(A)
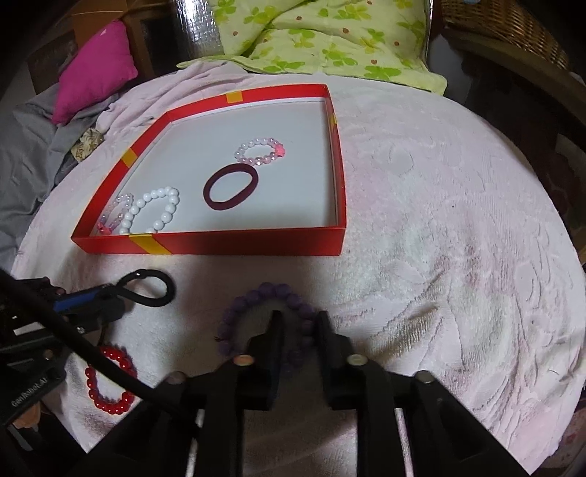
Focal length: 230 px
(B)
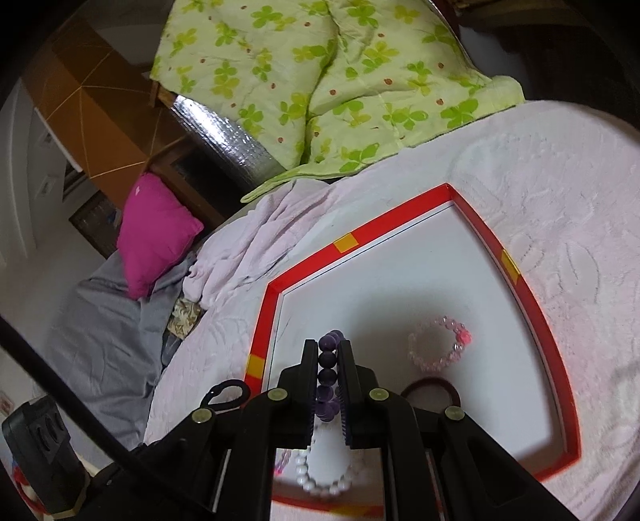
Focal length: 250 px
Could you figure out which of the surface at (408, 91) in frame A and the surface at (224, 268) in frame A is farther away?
surface at (408, 91) in frame A
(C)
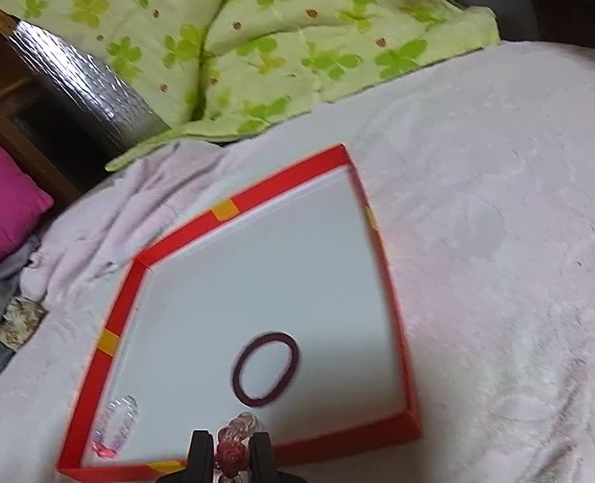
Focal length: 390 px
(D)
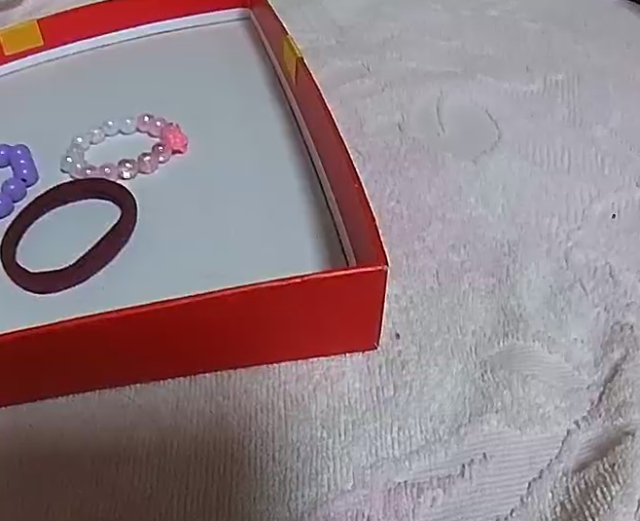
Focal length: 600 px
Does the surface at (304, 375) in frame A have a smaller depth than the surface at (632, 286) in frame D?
yes
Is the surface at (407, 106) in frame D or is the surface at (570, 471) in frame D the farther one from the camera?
surface at (407, 106) in frame D
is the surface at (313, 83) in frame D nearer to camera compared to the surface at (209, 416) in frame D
no
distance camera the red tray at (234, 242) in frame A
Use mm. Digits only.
135
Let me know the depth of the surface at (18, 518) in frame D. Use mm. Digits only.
120
